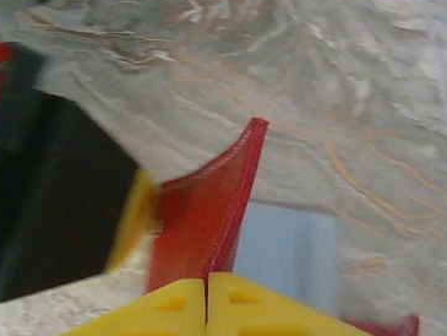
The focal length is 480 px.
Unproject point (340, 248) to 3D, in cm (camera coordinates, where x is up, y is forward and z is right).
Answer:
(-3.1, 19.4, 4.5)

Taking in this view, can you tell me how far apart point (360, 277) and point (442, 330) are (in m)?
0.036

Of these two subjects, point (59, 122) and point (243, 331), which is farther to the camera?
point (59, 122)

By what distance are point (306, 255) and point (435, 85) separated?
8.9 centimetres

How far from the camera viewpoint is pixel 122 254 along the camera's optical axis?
0.156 metres

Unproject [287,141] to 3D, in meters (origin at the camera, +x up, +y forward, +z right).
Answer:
(0.011, 0.197, 0.026)

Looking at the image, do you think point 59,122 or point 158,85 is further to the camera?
point 158,85

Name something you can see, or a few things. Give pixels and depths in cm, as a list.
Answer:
- grey-blue card (289,255): 19.3 cm

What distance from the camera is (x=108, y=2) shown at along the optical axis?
0.658 ft

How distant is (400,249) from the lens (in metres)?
0.195

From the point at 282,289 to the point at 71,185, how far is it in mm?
95

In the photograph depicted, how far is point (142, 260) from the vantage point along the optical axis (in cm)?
19.1

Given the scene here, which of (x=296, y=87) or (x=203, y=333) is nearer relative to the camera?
(x=203, y=333)

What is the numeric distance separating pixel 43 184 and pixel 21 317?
0.083 m

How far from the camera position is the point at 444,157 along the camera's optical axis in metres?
0.199

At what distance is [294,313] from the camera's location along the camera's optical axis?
0.078 meters

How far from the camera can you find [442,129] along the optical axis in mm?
200

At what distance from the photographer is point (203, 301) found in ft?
0.271
